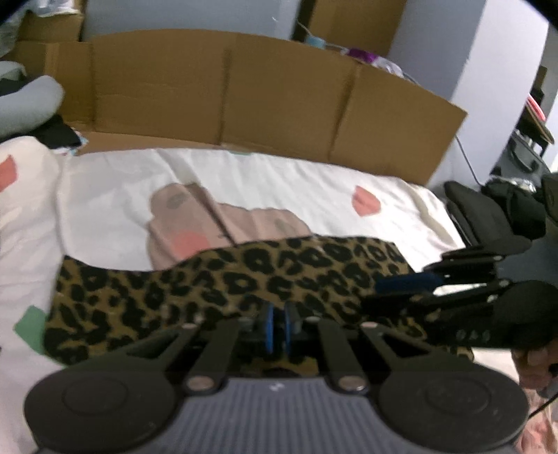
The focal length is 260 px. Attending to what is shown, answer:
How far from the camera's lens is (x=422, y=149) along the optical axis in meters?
0.419

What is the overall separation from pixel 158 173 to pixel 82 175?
11.5 cm

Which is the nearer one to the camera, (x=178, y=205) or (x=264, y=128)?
(x=178, y=205)

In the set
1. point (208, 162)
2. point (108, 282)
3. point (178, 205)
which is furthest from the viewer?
point (208, 162)

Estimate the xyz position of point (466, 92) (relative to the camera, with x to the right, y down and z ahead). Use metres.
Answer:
(0.371, -0.298, 0.343)

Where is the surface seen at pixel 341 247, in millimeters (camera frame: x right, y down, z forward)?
(60, 4, 240)

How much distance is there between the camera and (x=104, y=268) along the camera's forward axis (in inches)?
7.51

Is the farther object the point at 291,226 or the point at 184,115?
the point at 184,115

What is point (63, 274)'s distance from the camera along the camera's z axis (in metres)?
0.160

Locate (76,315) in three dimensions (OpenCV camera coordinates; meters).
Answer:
(-0.156, 0.056, 0.150)

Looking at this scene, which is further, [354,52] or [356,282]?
[354,52]

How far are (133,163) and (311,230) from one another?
265mm

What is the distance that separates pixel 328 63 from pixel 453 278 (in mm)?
345

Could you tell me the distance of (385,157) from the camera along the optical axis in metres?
0.437

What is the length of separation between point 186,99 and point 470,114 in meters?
0.565

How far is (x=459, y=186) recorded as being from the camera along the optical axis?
46.6 cm

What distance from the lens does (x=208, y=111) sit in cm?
41.3

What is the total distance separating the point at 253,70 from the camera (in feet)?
1.160

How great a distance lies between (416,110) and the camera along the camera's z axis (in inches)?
14.22

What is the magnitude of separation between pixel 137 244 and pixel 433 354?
25.3 centimetres

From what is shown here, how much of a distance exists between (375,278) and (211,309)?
0.153m

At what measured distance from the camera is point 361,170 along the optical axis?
46.1 cm

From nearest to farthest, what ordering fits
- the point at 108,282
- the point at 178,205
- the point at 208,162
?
the point at 108,282, the point at 178,205, the point at 208,162
